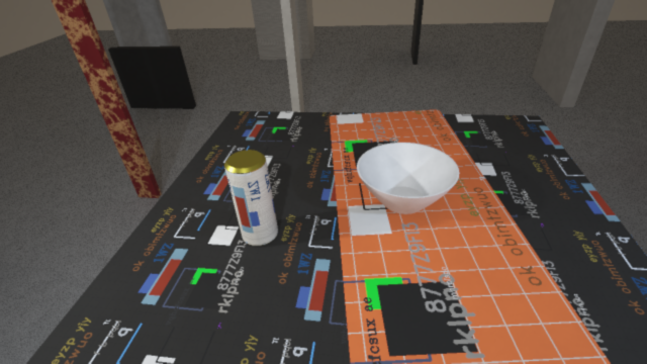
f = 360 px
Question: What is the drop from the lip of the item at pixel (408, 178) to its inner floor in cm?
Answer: about 6.1 centimetres

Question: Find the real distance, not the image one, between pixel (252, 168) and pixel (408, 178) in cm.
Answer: about 28.5 centimetres

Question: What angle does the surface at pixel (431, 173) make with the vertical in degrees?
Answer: about 34°

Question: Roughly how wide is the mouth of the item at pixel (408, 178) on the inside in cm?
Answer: about 14.6 centimetres

